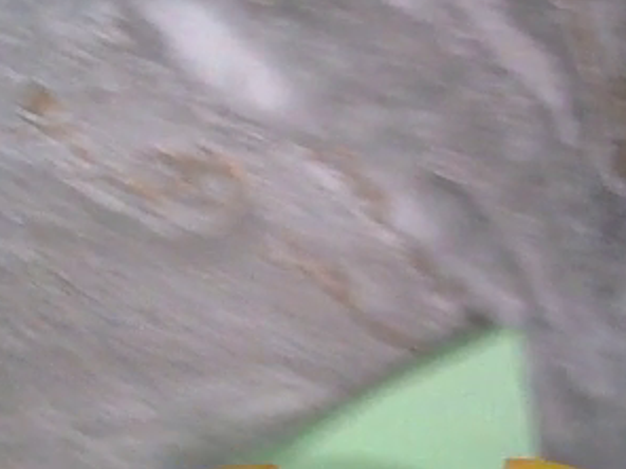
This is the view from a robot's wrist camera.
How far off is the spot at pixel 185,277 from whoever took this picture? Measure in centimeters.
15.9 centimeters
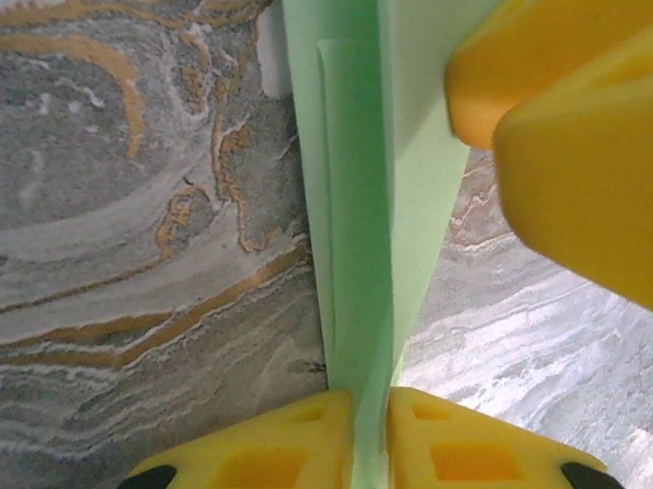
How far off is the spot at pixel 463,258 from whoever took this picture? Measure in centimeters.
10.7 centimeters
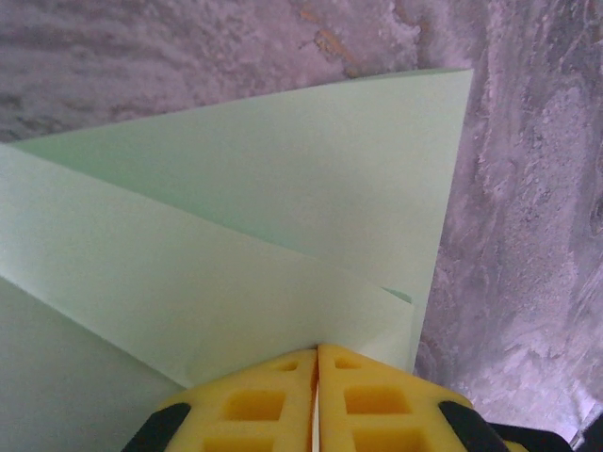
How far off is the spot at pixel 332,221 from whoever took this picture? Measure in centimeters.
7.4 centimeters
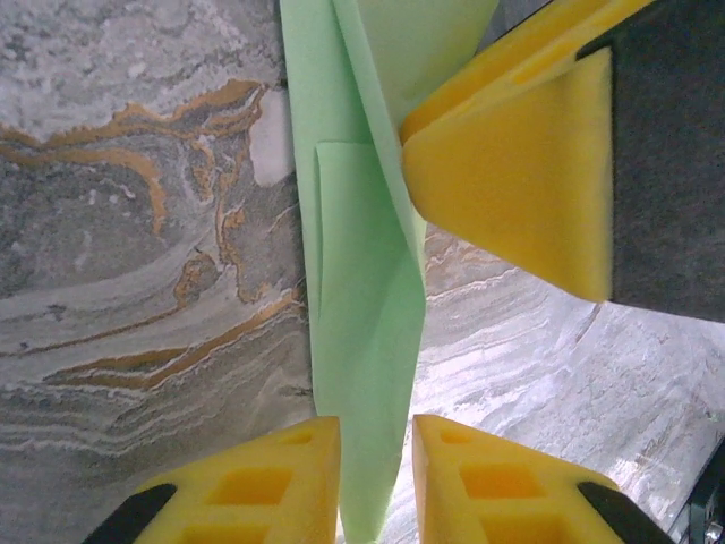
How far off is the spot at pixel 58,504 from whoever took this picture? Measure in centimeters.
7.5 centimeters
